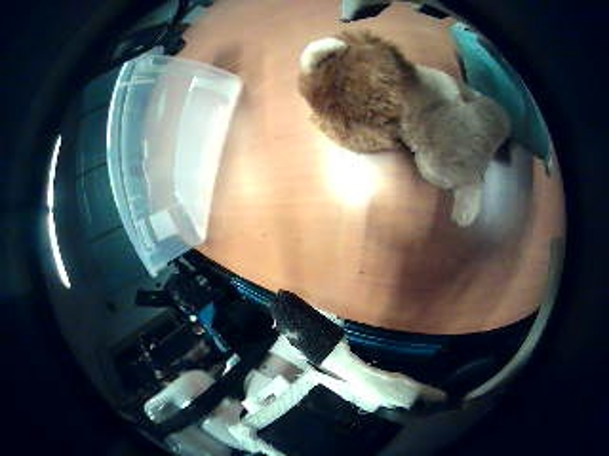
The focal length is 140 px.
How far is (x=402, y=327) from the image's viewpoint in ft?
0.51

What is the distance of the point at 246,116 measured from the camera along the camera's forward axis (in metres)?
0.16

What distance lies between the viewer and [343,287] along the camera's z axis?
18.4 centimetres

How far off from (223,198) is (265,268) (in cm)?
15.6

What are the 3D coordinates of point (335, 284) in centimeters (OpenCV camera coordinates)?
(4.7, 8.4, 18.8)

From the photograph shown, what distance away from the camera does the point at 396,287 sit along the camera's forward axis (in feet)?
0.48

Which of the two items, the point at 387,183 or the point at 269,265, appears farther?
the point at 269,265

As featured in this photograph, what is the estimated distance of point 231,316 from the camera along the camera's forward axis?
0.49m

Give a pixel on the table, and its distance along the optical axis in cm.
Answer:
(314,247), 18.4 cm

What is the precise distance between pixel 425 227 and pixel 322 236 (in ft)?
0.37

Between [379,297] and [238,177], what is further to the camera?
[238,177]

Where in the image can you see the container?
(172, 162)

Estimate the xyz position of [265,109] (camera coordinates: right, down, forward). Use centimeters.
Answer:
(-4.7, -14.5, 14.7)

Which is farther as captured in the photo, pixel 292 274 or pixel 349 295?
pixel 292 274

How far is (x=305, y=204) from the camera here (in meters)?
0.17

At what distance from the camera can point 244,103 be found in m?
0.16

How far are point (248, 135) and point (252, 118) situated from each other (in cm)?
2.5

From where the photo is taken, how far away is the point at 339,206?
5.88 inches

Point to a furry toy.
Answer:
[400, 101]

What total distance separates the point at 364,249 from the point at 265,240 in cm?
15.0
